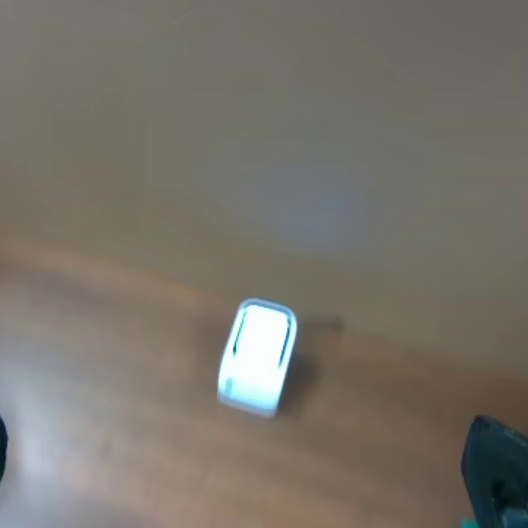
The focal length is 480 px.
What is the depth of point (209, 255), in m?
0.800
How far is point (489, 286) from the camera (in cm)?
66.9
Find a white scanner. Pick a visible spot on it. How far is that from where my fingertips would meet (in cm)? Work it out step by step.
Where the fingertips would meet: at (233, 437), depth ≈ 9.5 cm
White scanner: at (260, 345), depth ≈ 67.4 cm
Forward = object depth − fingertip depth = 67.4 − 9.5 = 57.9 cm
Right of the fingertips ≈ 3.6 cm
Down from the fingertips ≈ 8.3 cm
Distance = √(forward² + right² + down²) = √(57.9² + 3.6² + 8.3²) = 58.6 cm
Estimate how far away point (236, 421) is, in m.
0.662
